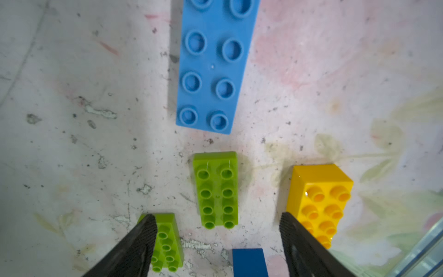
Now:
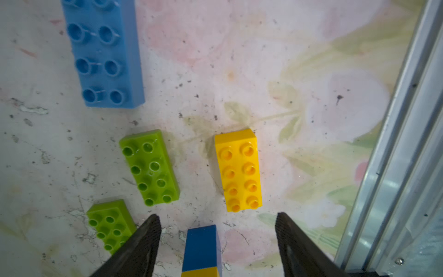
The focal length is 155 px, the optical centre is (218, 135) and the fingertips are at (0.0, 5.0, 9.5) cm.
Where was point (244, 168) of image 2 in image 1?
[329, 211]
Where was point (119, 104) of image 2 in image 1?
[220, 131]
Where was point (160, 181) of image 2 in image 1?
[227, 208]
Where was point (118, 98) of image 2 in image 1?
[221, 124]
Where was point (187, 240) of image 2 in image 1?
[232, 258]
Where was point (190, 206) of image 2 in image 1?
[242, 229]
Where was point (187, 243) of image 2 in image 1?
[233, 261]
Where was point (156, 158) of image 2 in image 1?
[231, 185]
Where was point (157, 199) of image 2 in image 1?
[215, 221]
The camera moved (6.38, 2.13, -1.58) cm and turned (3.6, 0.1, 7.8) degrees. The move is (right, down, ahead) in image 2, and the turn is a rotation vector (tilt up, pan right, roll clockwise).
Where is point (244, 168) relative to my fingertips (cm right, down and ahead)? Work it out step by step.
In image 1: (329, 211)
Lens distortion: small
With the camera's turn undone = (329, 211) rotated by (-3.6, -0.1, -7.8) degrees = (342, 207)
Disparity in x = 342 - 244 = 98 px
Pixels from centre = 342 - 218 = 124 px
Depth = (focal length · move right - pixels from centre · move ahead) / disparity = (155 · 6.38 - 124 · (-1.58)) / 98 = (988.9 - (-195.92)) / 98 = 1184.82 / 98 = 12.1 cm
Right of the camera ≈ 2.0 cm
Down from the camera ≈ 2.4 cm
From the fingertips = (right, down, depth) - fingertips = (2.0, 2.4, 12.1) - (0.0, 5.0, 9.5) = (2.0, -2.6, 2.6) cm
Between the fingers? no
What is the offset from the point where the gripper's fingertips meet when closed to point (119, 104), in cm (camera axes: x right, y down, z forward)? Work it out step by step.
In image 1: (220, 131)
Lens distortion: small
With the camera's turn undone = (220, 131) rotated by (-3.6, -0.1, -7.8) degrees = (220, 140)
Disparity in x = 220 - 119 = 101 px
Pixels from centre = 220 - 218 = 2 px
Depth = (focal length · move right - pixels from centre · move ahead) / disparity = (155 · 6.38 - 2 · (-1.58)) / 101 = (988.9 - (-3.16)) / 101 = 992.06 / 101 = 9.8 cm
Right of the camera ≈ -6.2 cm
Down from the camera ≈ -1.8 cm
From the fingertips = (right, down, depth) - fingertips = (-6.2, -1.8, 9.8) - (0.0, 5.0, 9.5) = (-6.2, -6.8, 0.3) cm
Between the fingers? no
